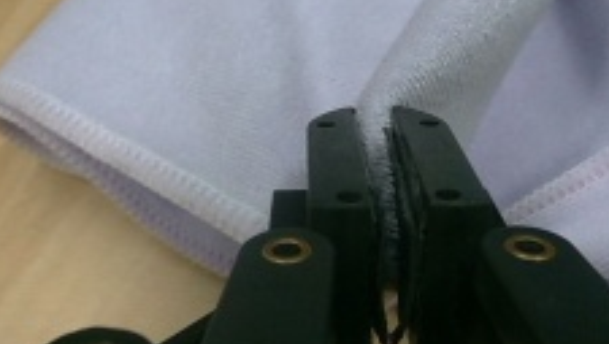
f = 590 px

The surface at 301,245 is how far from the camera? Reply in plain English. Close to 7.8 centimeters.
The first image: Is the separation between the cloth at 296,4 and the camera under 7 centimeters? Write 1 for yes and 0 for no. 0
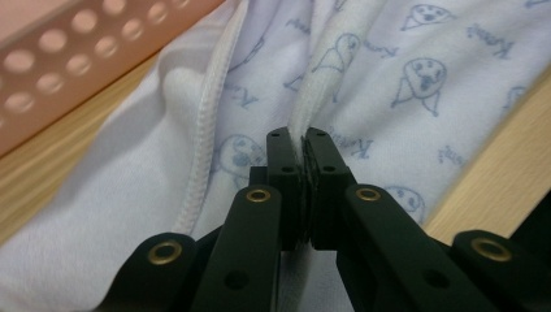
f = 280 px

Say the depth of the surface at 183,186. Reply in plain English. Approximately 11.3 centimeters.
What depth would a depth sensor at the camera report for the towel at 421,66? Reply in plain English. Roughly 13.1 centimeters.
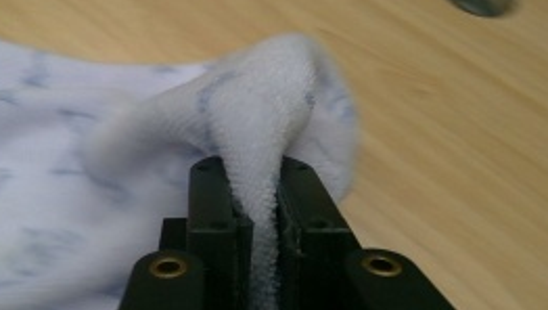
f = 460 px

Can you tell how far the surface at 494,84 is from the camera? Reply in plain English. Roughly 25.7 centimeters.
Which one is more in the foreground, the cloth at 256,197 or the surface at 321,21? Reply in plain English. It's the cloth at 256,197.
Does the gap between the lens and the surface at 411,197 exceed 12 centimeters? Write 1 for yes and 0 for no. 1
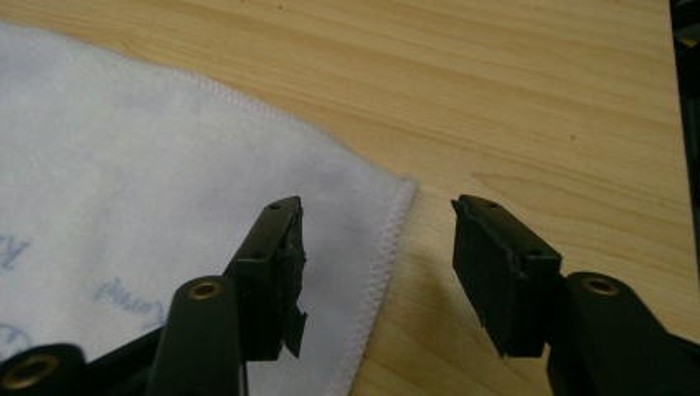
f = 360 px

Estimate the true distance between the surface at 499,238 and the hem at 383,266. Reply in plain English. My estimate is 5.2 centimeters.
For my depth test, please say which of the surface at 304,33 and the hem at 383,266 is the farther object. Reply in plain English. That would be the surface at 304,33.
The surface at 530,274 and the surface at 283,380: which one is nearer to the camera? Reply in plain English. The surface at 530,274 is nearer the lens.
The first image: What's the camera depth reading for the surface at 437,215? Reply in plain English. Close to 8.2 centimeters.
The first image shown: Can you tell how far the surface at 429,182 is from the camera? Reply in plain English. Its depth is about 8.8 centimeters.
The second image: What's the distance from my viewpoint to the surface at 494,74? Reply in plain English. Roughly 13.3 centimeters from the viewpoint.
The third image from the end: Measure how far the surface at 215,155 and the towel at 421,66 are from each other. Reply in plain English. About 10.3 centimeters, straight-line.
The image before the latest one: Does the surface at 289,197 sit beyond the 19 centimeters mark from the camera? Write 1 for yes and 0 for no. 0
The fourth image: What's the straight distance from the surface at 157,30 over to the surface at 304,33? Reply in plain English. I'd say 6.5 centimeters.
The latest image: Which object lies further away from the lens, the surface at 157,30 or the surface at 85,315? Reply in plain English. The surface at 157,30 is more distant.
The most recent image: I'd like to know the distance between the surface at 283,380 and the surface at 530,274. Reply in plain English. Close to 6.5 centimeters.
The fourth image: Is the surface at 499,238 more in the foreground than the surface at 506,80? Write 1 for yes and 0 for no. 1
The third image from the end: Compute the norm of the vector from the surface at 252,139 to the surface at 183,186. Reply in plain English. About 3.4 centimeters.
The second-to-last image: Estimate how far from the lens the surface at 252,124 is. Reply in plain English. Around 12.1 centimeters.
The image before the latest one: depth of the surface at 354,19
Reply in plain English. Close to 26.2 centimeters.
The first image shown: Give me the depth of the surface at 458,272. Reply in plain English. 8.4 centimeters, roughly.
